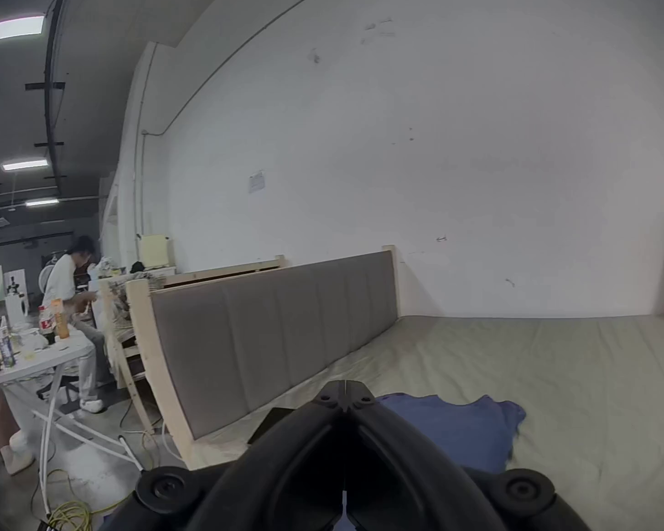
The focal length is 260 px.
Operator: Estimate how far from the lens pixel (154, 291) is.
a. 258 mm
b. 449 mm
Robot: b. 449 mm
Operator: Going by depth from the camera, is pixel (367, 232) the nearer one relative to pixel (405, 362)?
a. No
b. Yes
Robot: a. No
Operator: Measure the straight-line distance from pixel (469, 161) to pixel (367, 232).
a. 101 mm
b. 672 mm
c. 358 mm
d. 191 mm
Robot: b. 672 mm
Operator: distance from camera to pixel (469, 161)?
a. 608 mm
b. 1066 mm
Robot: b. 1066 mm
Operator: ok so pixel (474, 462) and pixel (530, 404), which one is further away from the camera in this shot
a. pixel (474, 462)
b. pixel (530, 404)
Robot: b. pixel (530, 404)
